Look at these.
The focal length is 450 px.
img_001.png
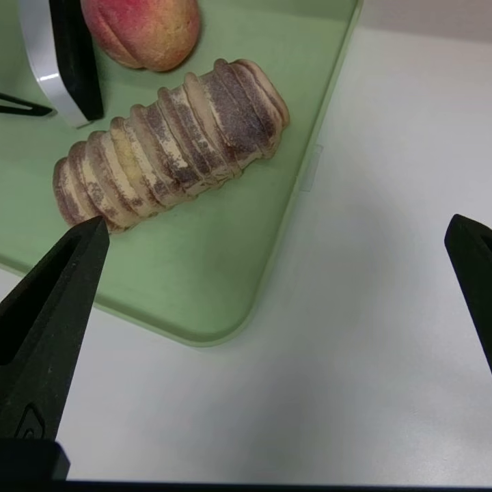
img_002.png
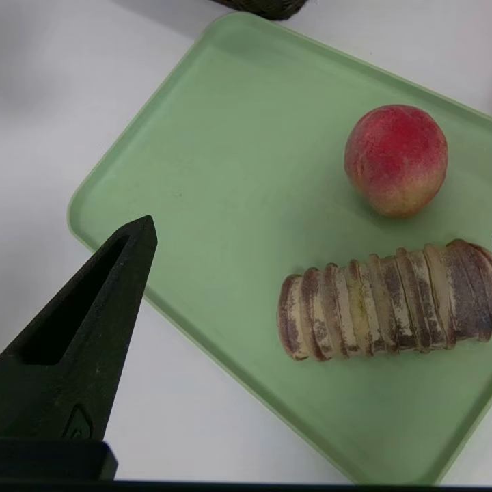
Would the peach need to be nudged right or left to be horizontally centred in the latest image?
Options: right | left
left

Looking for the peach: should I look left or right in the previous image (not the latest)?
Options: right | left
left

